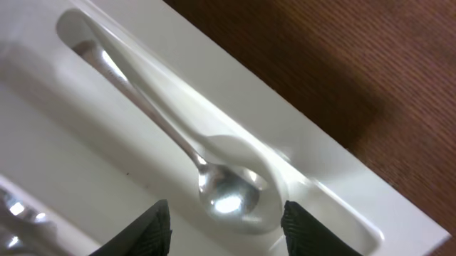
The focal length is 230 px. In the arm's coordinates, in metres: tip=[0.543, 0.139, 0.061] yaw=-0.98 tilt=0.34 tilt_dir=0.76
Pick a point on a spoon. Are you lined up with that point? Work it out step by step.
Spoon: at (236, 199)
Spot straight below the gripper: (231, 171)
Gap right in the image ≈ 0.004 m
Gap up in the image ≈ -0.019 m
Image right, in the arm's axes = (cos(yaw), sin(yaw)) = (cos(-0.98), sin(-0.98)) = (0.557, -0.830)
Image up, in the arm's axes = (-sin(yaw), cos(yaw)) = (0.830, 0.557)
Move = gap right × image right + gap up × image up = 0.004 × (0.557, -0.830) + (-0.019) × (0.830, 0.557) = (-0.014, -0.014) m
New position = tip + move = (0.543, 0.139) + (-0.014, -0.014) = (0.529, 0.125) m
Length of the move = √((-0.014)² + (-0.014)²) = 0.01980 m
Lined up (within 0.02 m)? 0.01980 < 0.02, so yes
